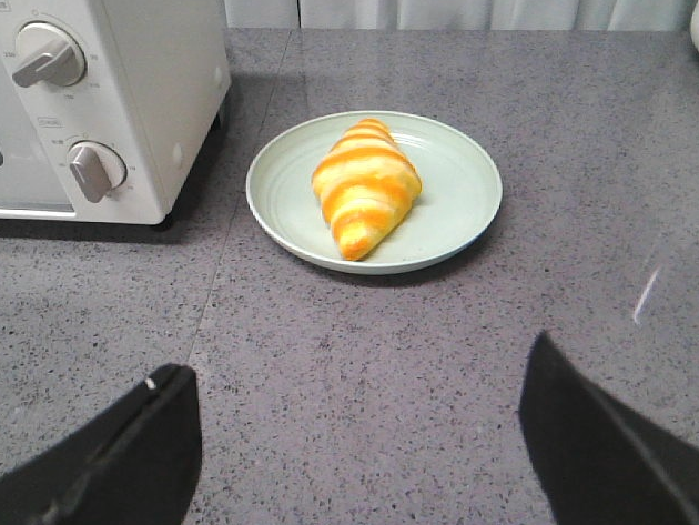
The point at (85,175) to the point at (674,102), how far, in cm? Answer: Just about 54.7 cm.
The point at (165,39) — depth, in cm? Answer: Maybe 36.8 cm.
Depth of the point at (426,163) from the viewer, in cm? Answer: Somewhere near 47.1 cm.
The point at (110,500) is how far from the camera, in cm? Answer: Close to 7.9 cm.
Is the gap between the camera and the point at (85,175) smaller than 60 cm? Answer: yes
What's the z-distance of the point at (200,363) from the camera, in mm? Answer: It's 340 mm away.
